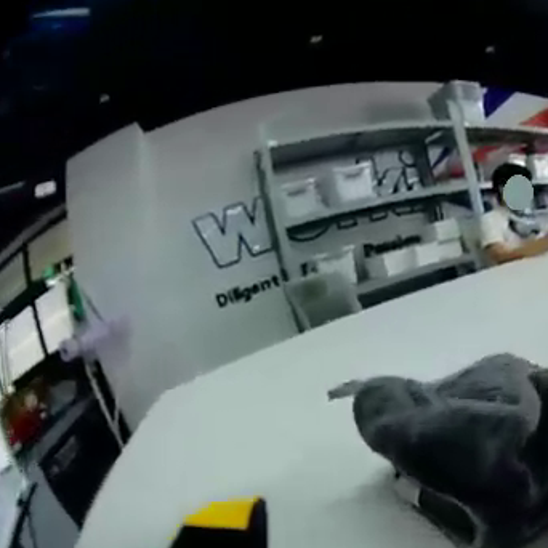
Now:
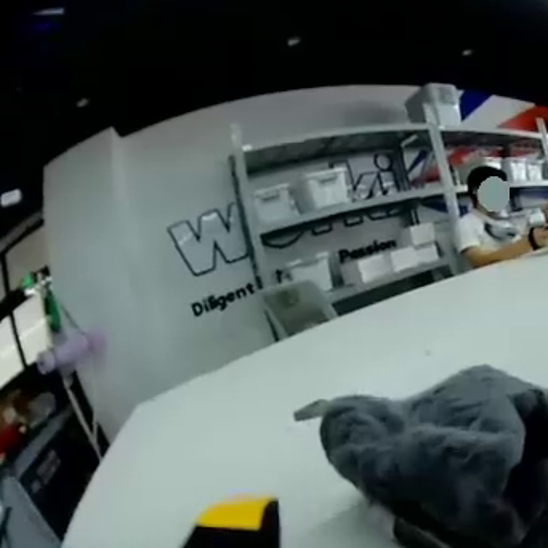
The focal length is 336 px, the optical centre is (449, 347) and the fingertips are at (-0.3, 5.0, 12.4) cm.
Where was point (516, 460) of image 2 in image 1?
[534, 426]
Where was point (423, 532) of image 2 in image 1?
[446, 500]
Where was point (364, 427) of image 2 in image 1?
[394, 402]
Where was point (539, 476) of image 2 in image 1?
out of view
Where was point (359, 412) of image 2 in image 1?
[390, 389]
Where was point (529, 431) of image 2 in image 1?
[545, 406]
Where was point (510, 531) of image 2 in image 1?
[526, 493]
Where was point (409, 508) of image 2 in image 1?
[434, 478]
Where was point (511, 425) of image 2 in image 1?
[529, 398]
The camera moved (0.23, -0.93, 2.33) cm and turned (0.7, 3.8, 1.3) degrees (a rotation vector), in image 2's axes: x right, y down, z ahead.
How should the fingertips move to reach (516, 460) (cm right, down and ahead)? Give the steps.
Match in image 1: (534, 426)
Lens distortion: too large to triangulate
Depth by eye: about 13.8 cm
Right of the camera: about 2.9 cm
Down from the camera: about 4.9 cm
Offset = (right, down, depth) - fingertips = (2.9, 4.9, 13.8) - (-0.3, 5.0, 12.4) = (3.2, -0.1, 1.4) cm
Between the fingers? maybe
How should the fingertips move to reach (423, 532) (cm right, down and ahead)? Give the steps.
Match in image 1: (446, 500)
Lens distortion: too large to triangulate
Depth by eye: about 16.5 cm
Right of the camera: about -1.4 cm
Down from the camera: about 10.3 cm
Offset = (right, down, depth) - fingertips = (-1.4, 10.3, 16.5) - (-0.3, 5.0, 12.4) = (-1.1, 5.3, 4.1) cm
Between the fingers? no
